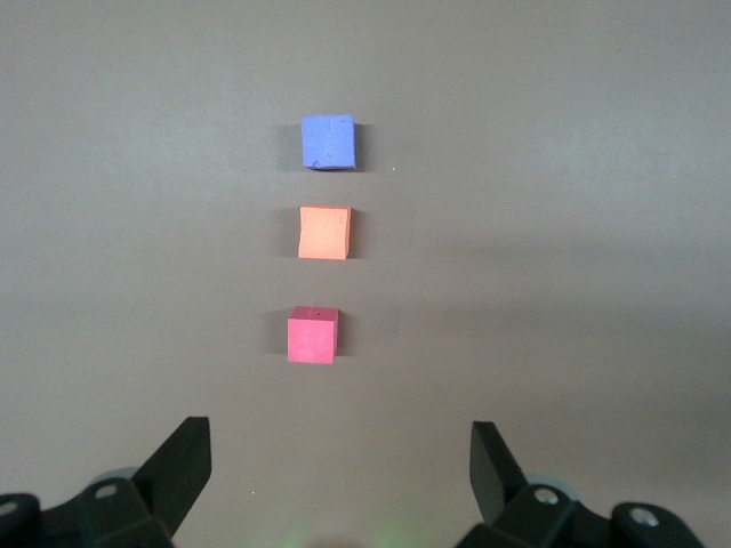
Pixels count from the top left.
<question>Pixel (314, 515) closer than pixel (408, 43)?</question>
<answer>No</answer>
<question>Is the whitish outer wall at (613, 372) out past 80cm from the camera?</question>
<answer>I can't answer that: there isn't a whitish outer wall in the photo.</answer>
<question>So how far away from us is pixel (353, 435) in this picture?</question>
<answer>66.3cm</answer>
